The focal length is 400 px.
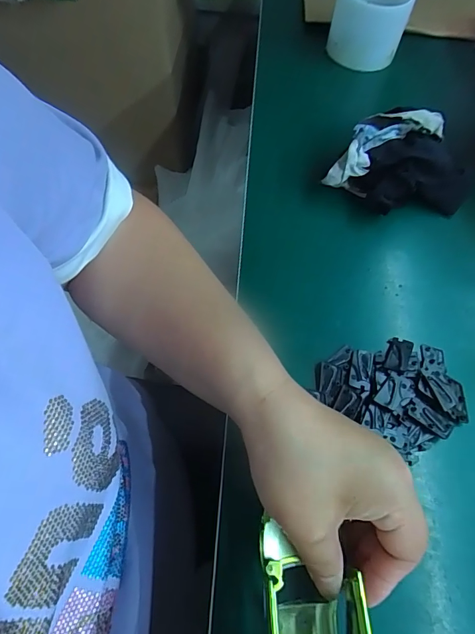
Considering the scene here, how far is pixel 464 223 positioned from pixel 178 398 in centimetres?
33.1

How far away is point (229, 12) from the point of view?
0.810m

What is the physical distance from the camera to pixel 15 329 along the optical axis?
0.163m

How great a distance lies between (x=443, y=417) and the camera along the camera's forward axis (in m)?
0.289

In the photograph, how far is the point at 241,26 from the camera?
0.845 m

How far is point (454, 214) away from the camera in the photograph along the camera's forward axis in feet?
1.243

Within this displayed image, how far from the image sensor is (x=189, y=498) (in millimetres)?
427

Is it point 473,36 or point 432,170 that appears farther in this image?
point 473,36

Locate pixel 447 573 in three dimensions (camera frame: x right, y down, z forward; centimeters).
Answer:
(13.3, 16.1, 25.4)

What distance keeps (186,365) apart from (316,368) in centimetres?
11.3

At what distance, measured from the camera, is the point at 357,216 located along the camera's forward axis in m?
0.381

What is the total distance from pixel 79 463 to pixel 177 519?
0.282 metres

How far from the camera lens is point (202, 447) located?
41.9 centimetres

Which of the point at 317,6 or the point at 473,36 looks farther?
the point at 317,6

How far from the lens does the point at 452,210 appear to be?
378 mm

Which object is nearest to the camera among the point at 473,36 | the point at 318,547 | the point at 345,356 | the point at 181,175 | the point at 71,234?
the point at 318,547

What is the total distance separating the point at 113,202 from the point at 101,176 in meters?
0.017

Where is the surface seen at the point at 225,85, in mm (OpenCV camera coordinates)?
(-33, -613, 1037)

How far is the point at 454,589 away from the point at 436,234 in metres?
0.282

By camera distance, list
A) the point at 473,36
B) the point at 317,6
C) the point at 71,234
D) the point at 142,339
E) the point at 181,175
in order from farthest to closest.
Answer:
the point at 181,175
the point at 317,6
the point at 473,36
the point at 142,339
the point at 71,234

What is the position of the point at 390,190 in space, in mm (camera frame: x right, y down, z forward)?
(138, -114, 353)

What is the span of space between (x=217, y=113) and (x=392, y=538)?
2.589 ft
